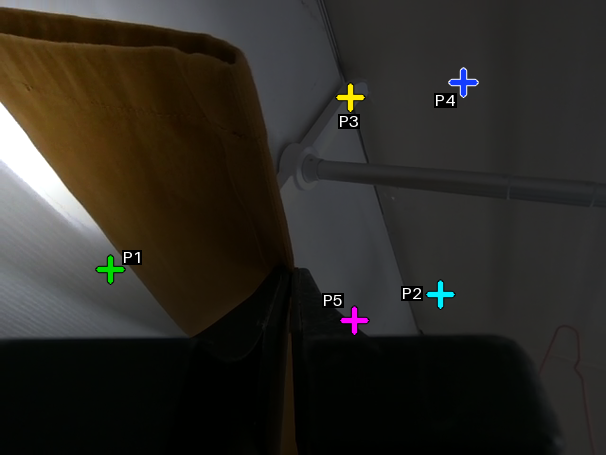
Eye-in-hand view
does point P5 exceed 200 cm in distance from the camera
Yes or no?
no
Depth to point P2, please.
around 89.0 cm
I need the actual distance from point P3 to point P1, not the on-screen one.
around 39.3 cm
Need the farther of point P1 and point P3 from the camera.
point P3
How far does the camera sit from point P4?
around 49.9 cm
